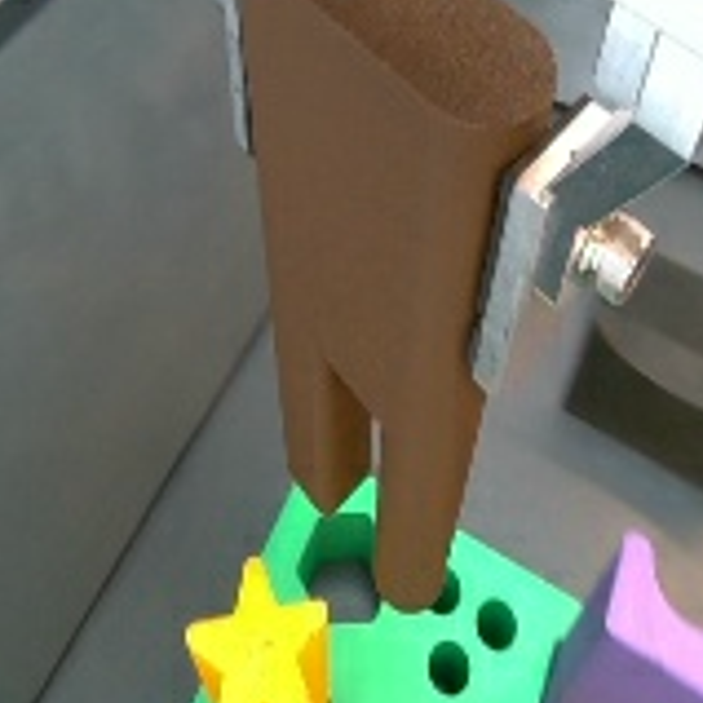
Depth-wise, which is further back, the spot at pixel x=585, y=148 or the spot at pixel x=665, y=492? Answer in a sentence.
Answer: Looking at the spot at pixel x=585, y=148 and the spot at pixel x=665, y=492, the one further back is the spot at pixel x=665, y=492.
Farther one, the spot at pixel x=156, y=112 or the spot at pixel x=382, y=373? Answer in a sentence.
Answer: Seen from the camera, of the spot at pixel x=156, y=112 and the spot at pixel x=382, y=373 the further one is the spot at pixel x=156, y=112.
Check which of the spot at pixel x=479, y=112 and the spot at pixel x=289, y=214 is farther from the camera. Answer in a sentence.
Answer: Comparing how far the spot at pixel x=479, y=112 and the spot at pixel x=289, y=214 are from the camera, the farther is the spot at pixel x=289, y=214.
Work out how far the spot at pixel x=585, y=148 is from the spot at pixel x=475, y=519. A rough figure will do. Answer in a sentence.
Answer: distance from the spot at pixel x=585, y=148 to the spot at pixel x=475, y=519 is roughly 36 cm
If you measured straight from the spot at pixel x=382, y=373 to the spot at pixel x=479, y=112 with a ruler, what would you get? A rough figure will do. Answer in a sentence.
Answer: The Euclidean distance from the spot at pixel x=382, y=373 to the spot at pixel x=479, y=112 measures 6 cm.
